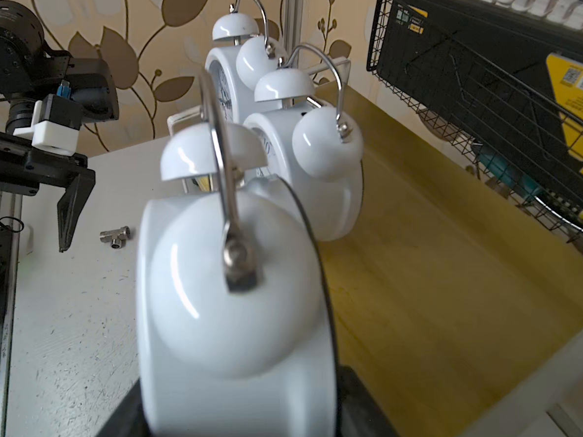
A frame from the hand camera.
Is the spot at pixel <14, 7> nearer than 70 cm to the camera or not? Answer: yes
Could you figure out which of the spot at pixel <460, 336> and the spot at pixel <71, 328> is farther away? Answer: the spot at pixel <71, 328>
Camera distance of the spot at pixel <580, 85>? Answer: 24.7 cm
